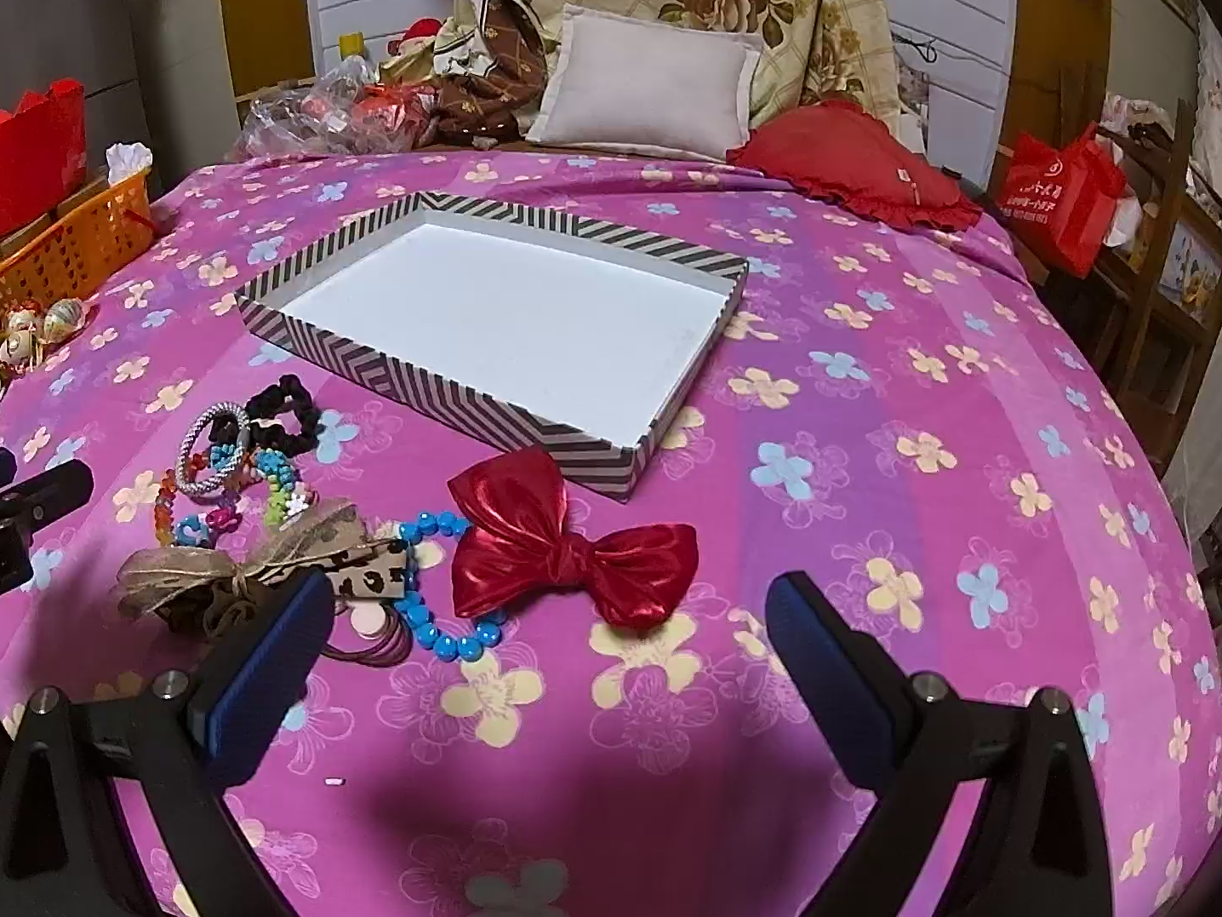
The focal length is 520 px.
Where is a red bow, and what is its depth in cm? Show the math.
Position in the image: (562, 544)
Edges: (466, 529), (699, 553)
Span in the image = sqrt((699 - 466)**2 + (553 - 529)**2) = 234 px
Physical span ~ 9.8 cm
Depth = focal length * physical span / span in the image = 520 * 9.8 / 234 = 21.8 cm
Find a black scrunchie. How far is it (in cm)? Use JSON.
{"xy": [288, 406], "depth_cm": 29.3}
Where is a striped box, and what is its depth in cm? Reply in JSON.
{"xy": [433, 378], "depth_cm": 25.7}
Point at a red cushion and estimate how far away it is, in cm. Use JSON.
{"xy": [859, 168], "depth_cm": 57.3}
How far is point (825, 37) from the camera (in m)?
0.68
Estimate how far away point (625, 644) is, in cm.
19.0
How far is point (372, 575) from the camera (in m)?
0.20
